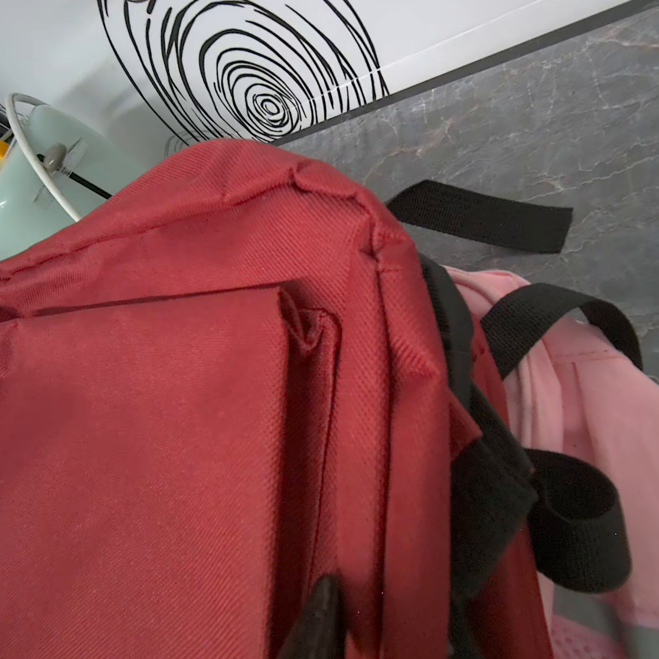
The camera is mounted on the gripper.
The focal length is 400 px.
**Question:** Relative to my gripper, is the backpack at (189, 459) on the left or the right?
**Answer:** left

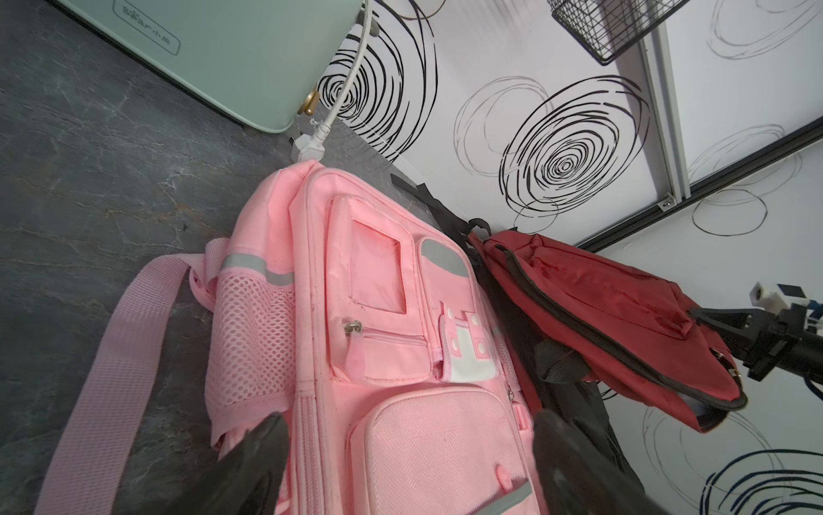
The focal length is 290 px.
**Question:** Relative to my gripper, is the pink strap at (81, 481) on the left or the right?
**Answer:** left

